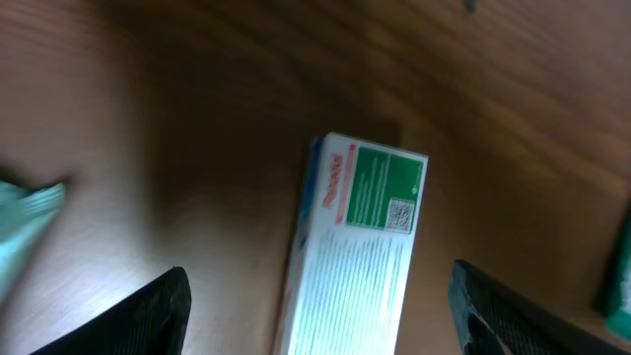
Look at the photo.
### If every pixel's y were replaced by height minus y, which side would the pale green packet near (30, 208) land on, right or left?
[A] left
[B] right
A

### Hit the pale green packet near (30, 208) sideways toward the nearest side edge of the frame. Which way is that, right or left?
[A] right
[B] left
B

